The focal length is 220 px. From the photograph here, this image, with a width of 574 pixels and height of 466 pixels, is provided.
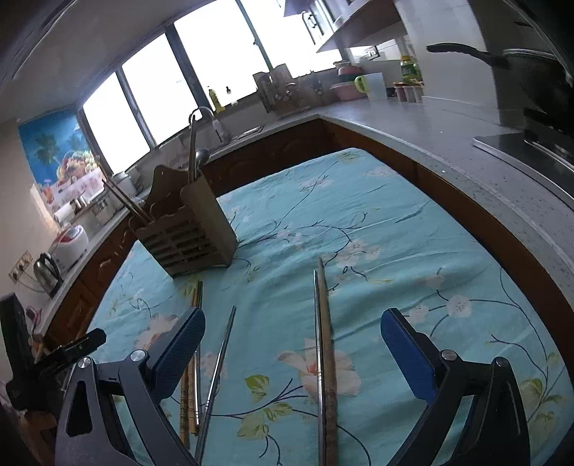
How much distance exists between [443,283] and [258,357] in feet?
0.640

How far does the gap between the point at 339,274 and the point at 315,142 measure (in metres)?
1.121

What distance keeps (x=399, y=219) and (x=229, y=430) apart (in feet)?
1.022

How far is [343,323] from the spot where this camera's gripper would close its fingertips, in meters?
0.086

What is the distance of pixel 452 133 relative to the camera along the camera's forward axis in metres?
0.314

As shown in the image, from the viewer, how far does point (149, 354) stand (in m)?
0.065

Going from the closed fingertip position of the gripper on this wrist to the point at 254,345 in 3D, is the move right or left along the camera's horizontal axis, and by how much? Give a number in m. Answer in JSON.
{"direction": "left", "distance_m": 0.039}

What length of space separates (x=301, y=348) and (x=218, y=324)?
114 millimetres

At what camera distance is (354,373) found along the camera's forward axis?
153 mm

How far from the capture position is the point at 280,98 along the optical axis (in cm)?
127.1

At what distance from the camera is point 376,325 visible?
17.8 cm

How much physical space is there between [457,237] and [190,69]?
2177 millimetres

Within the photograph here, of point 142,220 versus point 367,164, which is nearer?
point 142,220

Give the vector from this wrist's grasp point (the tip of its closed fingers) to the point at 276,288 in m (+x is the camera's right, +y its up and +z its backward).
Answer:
(-0.019, -0.013, -0.132)

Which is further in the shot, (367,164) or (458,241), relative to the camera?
(367,164)

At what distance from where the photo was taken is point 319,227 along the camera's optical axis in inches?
12.58

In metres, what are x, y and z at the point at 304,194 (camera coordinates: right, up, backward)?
(0.024, 0.102, -0.425)

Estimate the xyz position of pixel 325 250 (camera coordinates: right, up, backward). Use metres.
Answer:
(0.043, -0.005, -0.280)

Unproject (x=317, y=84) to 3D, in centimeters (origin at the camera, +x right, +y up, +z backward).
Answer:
(17.8, 113.2, -123.1)

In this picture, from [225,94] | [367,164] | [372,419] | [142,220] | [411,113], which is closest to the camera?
[372,419]

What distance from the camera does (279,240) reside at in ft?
1.097

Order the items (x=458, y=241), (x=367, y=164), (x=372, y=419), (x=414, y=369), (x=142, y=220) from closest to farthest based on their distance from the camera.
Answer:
1. (x=414, y=369)
2. (x=372, y=419)
3. (x=458, y=241)
4. (x=142, y=220)
5. (x=367, y=164)

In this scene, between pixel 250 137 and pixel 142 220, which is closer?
pixel 142 220

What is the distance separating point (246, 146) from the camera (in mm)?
1161

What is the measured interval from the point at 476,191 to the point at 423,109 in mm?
539

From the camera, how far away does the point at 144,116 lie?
1499 millimetres

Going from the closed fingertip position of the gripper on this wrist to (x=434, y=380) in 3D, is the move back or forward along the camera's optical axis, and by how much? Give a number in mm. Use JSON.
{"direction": "back", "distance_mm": 75}
